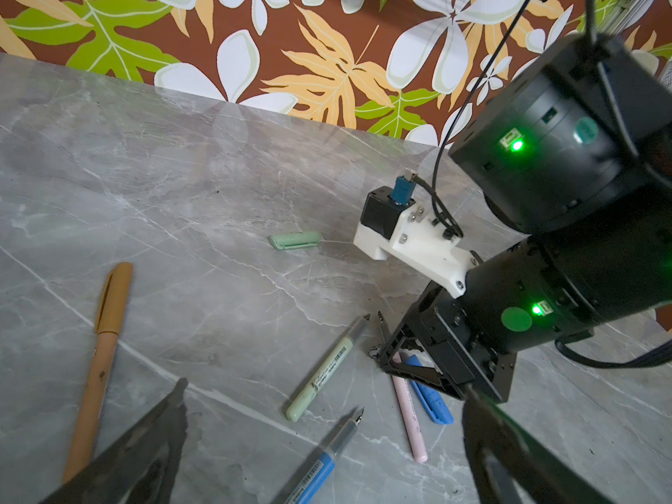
[INFO] camera-to-surface at (217, 346) distance: 223 mm
[INFO] depth at the surface at (597, 240): 142 mm
[INFO] the surface at (629, 308) depth estimate: 142 mm
[INFO] greater camera distance (the surface at (311, 478), the surface at (320, 198)): The surface at (320, 198)
